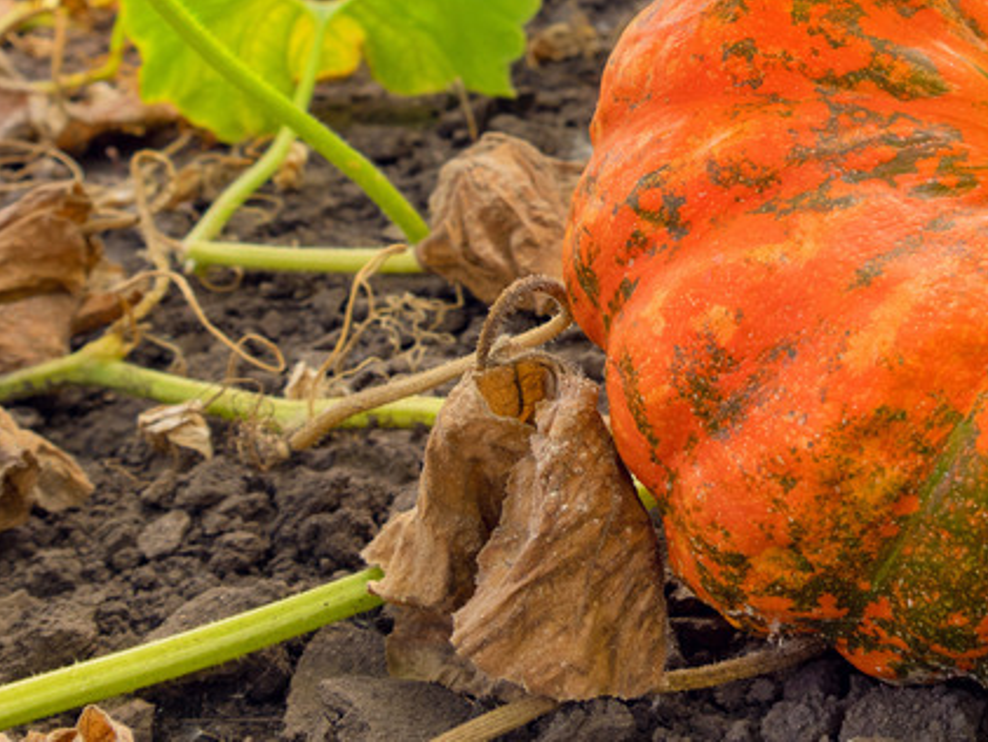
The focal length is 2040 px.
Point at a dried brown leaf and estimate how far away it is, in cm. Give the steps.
Position in the image: (524, 548)
Opposite edges: (503, 365), (543, 693)
Size in pixels = √((543 − 503)² + (693 − 365)²) = 330 px
Physical size ≈ 10.2 cm
Distance from the camera = focal length × physical size / size in pixels = 2040 × 10.2 / 330 = 63.1 cm
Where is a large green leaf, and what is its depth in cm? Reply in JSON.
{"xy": [376, 19], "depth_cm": 104.6}
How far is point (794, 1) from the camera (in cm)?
62.3
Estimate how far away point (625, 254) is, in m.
0.62
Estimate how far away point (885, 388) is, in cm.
56.2
